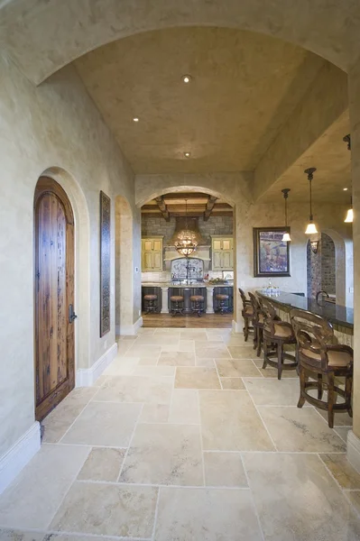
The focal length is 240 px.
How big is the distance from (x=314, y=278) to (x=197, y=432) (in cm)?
868

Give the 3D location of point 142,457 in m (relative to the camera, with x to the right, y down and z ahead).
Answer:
(-0.28, 1.40, 1.83)

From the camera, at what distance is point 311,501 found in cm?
147

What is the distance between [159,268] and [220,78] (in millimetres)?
7053

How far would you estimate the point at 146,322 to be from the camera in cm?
662

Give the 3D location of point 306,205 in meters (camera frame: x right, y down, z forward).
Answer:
(2.74, -1.42, 5.30)

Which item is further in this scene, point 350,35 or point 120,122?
point 120,122

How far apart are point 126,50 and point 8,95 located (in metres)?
1.28

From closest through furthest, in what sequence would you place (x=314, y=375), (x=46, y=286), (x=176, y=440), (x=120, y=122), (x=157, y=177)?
(x=176, y=440) → (x=46, y=286) → (x=314, y=375) → (x=120, y=122) → (x=157, y=177)

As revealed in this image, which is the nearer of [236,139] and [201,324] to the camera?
[236,139]

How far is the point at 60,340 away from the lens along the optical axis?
261 centimetres

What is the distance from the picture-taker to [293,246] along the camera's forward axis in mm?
5359

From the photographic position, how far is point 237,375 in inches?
128

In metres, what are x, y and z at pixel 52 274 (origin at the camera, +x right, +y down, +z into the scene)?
(-1.29, 0.04, 2.48)

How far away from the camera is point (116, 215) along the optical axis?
5.36m

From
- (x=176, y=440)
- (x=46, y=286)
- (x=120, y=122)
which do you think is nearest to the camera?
(x=176, y=440)

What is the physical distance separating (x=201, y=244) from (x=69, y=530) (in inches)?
336

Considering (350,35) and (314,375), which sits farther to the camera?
(314,375)

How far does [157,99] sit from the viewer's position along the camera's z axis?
2994 millimetres

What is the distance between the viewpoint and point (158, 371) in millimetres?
3406

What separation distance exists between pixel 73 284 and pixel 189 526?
93.0 inches

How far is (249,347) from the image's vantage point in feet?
14.4

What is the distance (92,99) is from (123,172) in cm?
155
